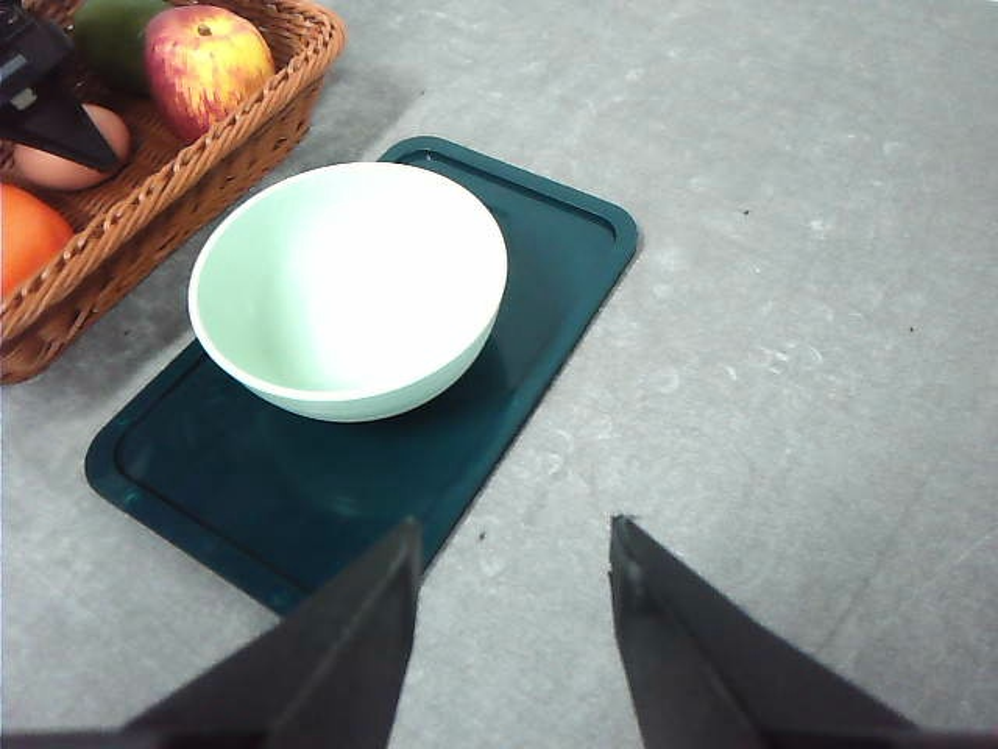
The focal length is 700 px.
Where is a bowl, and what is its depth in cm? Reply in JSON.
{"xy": [346, 287], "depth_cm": 35.0}
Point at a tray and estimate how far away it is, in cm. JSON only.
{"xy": [530, 298], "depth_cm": 36.7}
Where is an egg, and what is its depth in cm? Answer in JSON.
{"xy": [60, 172], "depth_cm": 38.0}
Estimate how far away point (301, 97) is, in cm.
40.5
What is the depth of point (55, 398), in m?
0.34
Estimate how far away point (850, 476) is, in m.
0.31
